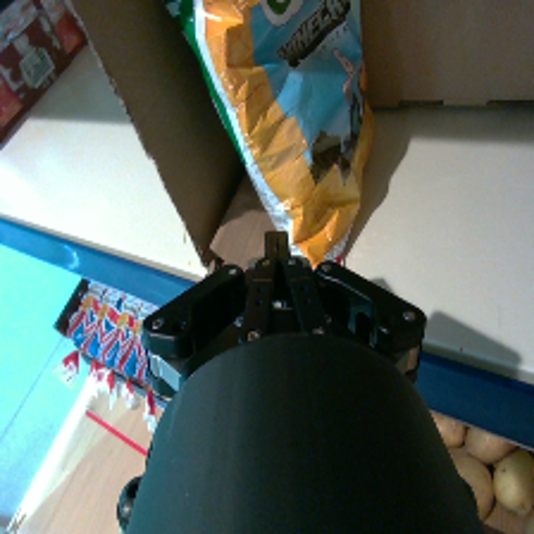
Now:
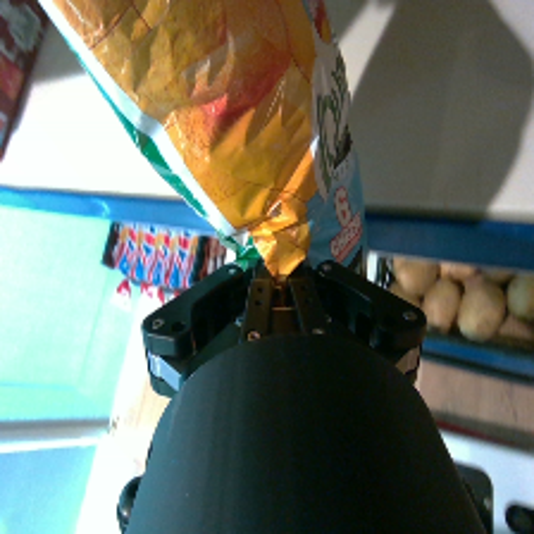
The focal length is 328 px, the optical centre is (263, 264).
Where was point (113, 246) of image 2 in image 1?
[72, 312]
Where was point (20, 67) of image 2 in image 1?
[20, 98]
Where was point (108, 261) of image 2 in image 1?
[62, 326]
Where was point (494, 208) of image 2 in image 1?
[524, 367]
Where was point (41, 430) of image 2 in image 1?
out of view
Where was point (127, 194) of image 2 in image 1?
[96, 247]
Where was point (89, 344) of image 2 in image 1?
[13, 415]
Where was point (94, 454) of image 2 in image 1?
out of view
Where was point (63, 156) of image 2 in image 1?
[37, 191]
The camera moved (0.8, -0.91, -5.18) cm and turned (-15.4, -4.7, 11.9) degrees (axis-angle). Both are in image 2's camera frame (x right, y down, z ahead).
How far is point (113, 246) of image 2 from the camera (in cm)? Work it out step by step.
Same point in image 1: (72, 312)
Lens distortion: too large to triangulate
Depth by eye: about 145.4 cm
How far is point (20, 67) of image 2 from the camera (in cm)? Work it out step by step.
Same point in image 1: (20, 98)
Lens distortion: too large to triangulate
Depth by eye: about 64.9 cm
